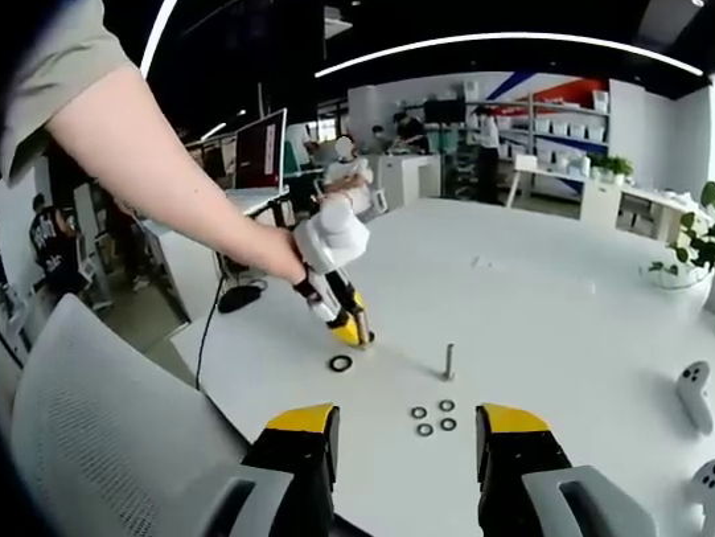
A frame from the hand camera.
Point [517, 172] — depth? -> 243.6 cm
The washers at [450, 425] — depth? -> 26.5 cm
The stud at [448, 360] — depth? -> 31.1 cm
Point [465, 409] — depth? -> 27.9 cm
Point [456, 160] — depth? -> 394.3 cm
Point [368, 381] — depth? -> 34.6 cm
